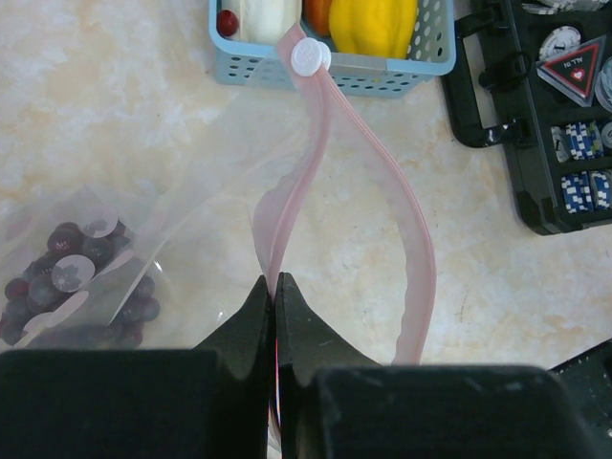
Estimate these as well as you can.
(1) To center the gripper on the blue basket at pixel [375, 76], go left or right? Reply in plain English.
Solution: To center on the blue basket at pixel [375, 76], the arm must translate right.
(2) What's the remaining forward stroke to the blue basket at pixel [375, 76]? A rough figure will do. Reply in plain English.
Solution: Along where the gripper points, the separation between its tips and the blue basket at pixel [375, 76] is 26 cm.
